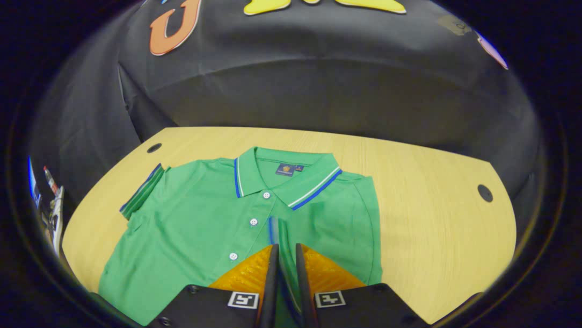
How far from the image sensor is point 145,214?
0.657 feet

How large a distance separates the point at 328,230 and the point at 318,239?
0.018 m

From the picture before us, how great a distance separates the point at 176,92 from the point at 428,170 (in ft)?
2.290

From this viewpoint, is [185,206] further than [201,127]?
No

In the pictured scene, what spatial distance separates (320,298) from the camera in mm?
59

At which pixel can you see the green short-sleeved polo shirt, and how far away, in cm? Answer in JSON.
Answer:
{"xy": [197, 227], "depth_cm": 19.0}

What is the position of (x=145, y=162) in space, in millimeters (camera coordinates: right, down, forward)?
(-387, -11, 339)

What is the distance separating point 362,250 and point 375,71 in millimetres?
336

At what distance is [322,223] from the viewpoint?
0.632ft

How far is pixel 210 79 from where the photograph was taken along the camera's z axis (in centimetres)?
36.6

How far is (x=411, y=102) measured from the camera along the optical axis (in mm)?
271

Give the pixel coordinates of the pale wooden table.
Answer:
(434, 210)

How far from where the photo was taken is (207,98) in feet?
1.345

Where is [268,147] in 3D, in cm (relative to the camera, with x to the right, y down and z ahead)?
(-4.7, -4.0, 35.1)

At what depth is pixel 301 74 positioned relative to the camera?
1.026 ft

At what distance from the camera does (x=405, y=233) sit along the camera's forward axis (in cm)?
16.2

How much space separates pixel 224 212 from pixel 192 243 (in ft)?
0.221

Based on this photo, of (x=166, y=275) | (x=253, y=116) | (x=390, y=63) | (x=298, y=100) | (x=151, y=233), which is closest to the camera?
(x=166, y=275)

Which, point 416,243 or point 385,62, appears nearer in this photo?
point 416,243
